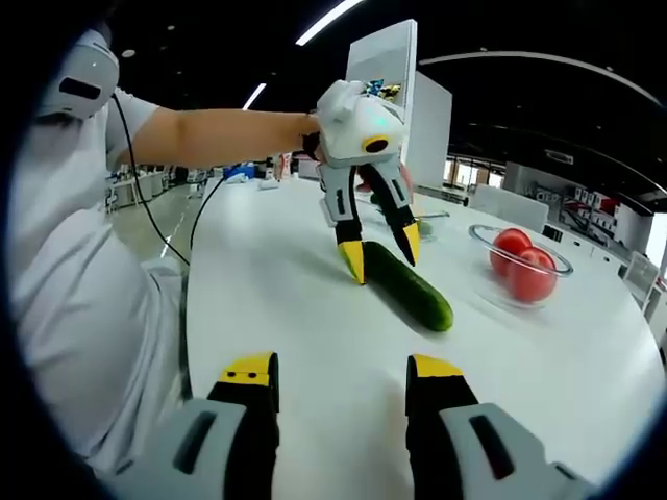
Q1. Is the gap between the camera and pixel [408, 72] smaller than 70 centimetres? True or false?
A1. False

Q2. is the camera less than 200 centimetres away from pixel [523, 205]
True or false?
A2. True

Q3. Tell me the distance from the camera to pixel [516, 172]. (Unit: centimetres)
A3. 437.9 centimetres

Q4. Camera-to-pixel [408, 185] range, in centimetres?
A4. 24.6 centimetres

Q5. Compute the depth of pixel [328, 132] in camera coordinates. (Unit: centimetres)
A5. 18.5 centimetres

Q6. Tell me which of pixel [348, 403] and pixel [258, 116] is more distant from the lens.
A6. Pixel [258, 116]

